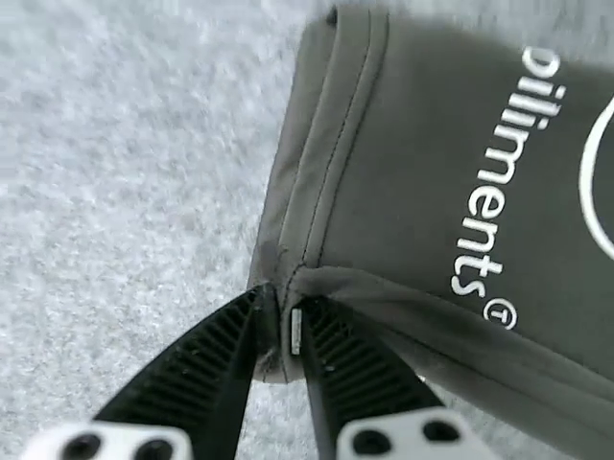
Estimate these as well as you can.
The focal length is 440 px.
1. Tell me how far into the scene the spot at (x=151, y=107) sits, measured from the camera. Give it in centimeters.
16.0 cm.
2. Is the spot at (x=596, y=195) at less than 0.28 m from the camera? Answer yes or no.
yes
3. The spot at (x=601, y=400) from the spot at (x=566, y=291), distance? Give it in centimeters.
~4.0 cm
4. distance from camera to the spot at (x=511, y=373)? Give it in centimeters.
The depth is 15.3 cm.
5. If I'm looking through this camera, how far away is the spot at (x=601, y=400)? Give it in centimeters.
The spot at (x=601, y=400) sits about 15.2 cm away.
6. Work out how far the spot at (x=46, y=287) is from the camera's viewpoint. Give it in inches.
It's 7.2 in away.
